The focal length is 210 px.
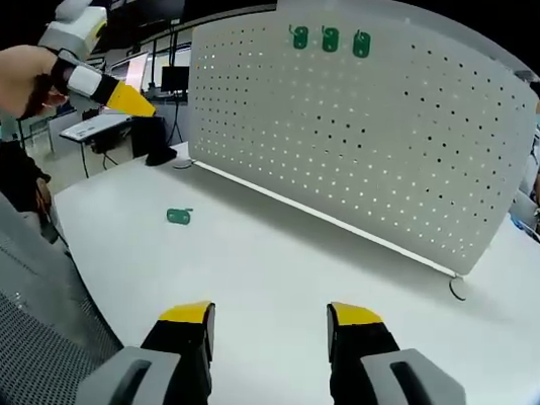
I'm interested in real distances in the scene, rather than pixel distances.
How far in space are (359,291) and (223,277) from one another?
0.604 ft

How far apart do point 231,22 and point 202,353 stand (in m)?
0.503

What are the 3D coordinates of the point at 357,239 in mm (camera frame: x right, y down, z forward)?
(156, 65, 355)

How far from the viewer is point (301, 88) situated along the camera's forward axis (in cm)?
31.9

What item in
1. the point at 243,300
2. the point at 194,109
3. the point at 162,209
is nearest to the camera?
the point at 243,300

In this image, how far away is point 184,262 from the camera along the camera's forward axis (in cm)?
27.0

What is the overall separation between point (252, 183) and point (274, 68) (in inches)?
9.65

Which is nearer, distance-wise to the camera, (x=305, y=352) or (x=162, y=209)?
(x=305, y=352)

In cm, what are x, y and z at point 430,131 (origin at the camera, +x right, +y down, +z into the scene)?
(23.2, -10.4, 23.3)

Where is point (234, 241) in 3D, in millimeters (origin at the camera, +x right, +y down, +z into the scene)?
(-55, 60, 321)

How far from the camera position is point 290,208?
418 millimetres

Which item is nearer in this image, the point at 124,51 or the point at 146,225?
the point at 146,225

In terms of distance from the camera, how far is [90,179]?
16.82 inches

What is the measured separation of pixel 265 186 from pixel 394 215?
0.261 metres

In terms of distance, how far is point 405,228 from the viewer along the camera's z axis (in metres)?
0.312

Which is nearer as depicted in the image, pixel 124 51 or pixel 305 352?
pixel 305 352

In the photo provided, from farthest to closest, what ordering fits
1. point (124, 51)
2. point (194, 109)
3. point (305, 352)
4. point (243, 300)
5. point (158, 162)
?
1. point (124, 51)
2. point (158, 162)
3. point (194, 109)
4. point (243, 300)
5. point (305, 352)

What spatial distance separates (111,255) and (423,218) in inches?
19.47

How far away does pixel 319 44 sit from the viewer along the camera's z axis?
267 mm

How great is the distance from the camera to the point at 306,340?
0.642 feet

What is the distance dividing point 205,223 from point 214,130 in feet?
0.764

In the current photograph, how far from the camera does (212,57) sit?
382 mm

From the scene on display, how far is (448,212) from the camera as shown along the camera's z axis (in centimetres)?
25.5
